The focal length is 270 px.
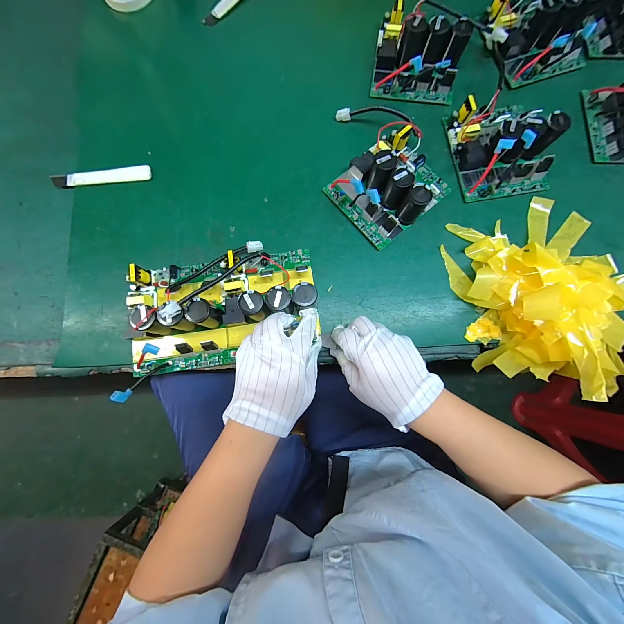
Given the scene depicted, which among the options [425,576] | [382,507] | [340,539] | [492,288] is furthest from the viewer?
[492,288]

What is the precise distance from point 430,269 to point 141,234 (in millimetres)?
405

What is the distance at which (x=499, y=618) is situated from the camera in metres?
0.166

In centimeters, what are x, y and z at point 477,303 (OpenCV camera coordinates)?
(21.6, -1.1, 34.6)

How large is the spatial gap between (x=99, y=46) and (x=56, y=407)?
1.170m

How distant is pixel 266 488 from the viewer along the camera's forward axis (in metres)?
0.392

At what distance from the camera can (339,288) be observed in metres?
0.360

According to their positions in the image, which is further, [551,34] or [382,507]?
[551,34]

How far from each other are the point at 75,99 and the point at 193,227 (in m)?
0.286

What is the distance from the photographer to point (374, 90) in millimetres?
401

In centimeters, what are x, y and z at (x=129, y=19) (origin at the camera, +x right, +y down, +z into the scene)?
(-29.7, -47.8, 43.2)

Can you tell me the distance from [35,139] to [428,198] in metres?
0.567

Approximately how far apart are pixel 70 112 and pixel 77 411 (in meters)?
1.063

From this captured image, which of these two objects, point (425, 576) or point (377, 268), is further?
point (377, 268)

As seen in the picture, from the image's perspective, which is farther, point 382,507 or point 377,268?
point 377,268

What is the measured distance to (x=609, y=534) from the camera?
0.202m

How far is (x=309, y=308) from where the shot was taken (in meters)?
0.308

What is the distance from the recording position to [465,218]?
377 millimetres

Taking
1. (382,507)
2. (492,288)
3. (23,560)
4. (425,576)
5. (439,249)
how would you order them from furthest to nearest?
(23,560), (439,249), (492,288), (382,507), (425,576)

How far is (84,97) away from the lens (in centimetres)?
40.8

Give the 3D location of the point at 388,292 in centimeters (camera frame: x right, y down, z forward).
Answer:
(10.3, -2.6, 36.0)

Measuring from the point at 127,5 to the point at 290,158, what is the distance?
15.19 inches

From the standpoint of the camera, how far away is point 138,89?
1.347 feet
